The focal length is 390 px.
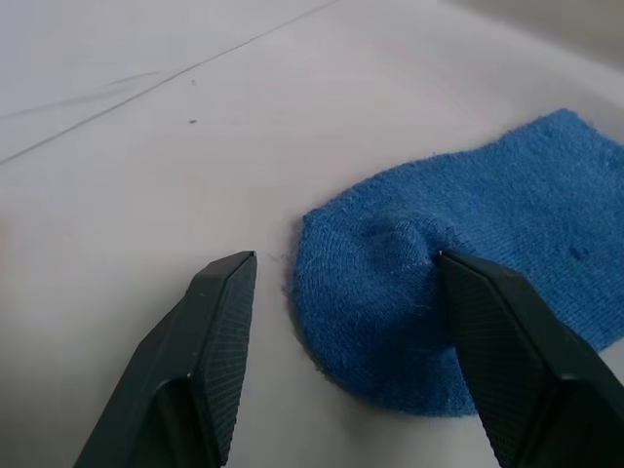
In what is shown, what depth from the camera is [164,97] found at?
14.5 cm

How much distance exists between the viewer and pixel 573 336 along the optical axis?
6.2cm

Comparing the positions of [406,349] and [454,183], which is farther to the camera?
[454,183]

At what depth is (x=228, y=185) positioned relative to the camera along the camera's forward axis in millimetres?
121

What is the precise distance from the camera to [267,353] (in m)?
0.09

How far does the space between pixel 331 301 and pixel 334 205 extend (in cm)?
3.0

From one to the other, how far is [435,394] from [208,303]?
0.190ft

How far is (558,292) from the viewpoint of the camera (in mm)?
109

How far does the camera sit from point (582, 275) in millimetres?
112

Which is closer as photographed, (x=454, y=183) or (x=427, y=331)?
(x=427, y=331)

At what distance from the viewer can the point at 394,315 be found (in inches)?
3.67

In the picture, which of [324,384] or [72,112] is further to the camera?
[72,112]

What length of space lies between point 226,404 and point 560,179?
12.9cm

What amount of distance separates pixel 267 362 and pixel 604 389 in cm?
6.7

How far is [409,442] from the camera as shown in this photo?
88mm

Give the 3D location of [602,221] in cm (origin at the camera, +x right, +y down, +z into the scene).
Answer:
(9.3, -0.4, 12.2)

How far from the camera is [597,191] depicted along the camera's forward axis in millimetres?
130

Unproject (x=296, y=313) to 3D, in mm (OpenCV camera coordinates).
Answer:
(-5, 20, 99)

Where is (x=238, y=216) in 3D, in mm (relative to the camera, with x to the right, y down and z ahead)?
(-23, -6, 114)

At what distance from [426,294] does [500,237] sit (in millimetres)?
39

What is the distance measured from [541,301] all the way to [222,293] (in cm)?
5.9
